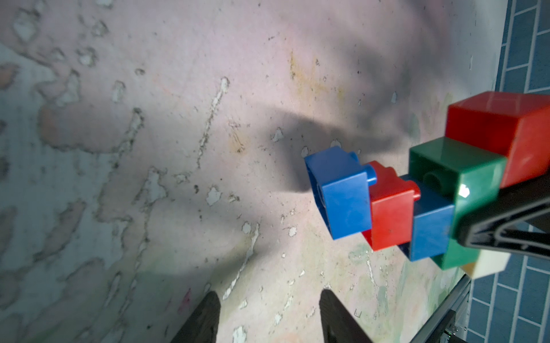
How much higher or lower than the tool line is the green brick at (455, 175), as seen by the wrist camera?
Up by 0.049 m
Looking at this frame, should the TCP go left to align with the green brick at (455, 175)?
No
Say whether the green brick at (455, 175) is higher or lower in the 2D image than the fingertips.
Higher
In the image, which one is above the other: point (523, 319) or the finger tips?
The finger tips
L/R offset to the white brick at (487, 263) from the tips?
Right by 0.136 m
